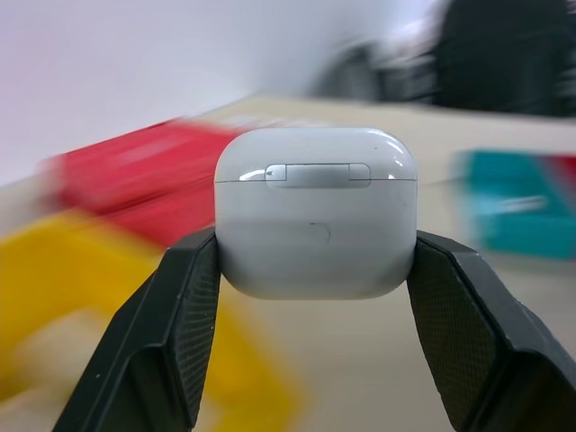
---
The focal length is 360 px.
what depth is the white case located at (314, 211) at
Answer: 8.2 cm.
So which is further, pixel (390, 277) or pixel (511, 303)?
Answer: Pixel (390, 277).
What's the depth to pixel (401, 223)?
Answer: 8.4 cm.
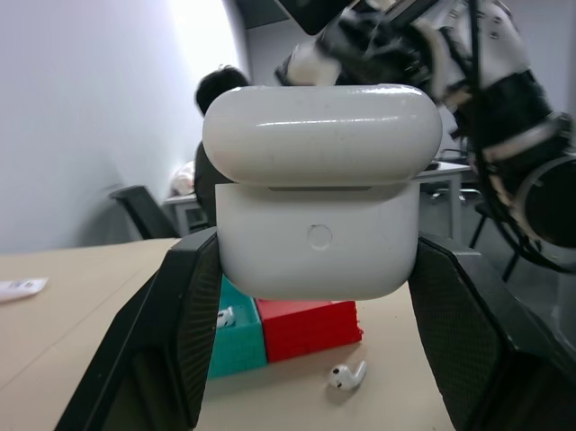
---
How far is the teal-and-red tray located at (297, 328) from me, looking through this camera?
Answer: 26.2 cm.
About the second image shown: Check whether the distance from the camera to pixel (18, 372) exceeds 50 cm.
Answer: No.
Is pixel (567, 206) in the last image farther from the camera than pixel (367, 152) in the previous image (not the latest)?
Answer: Yes.
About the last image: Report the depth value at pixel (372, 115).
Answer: 7.0 cm.
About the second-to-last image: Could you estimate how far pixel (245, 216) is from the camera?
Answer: 8.5 cm.
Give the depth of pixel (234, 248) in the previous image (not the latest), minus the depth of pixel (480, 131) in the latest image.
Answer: -16.7 cm.
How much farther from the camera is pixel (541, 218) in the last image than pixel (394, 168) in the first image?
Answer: 16.6 cm.
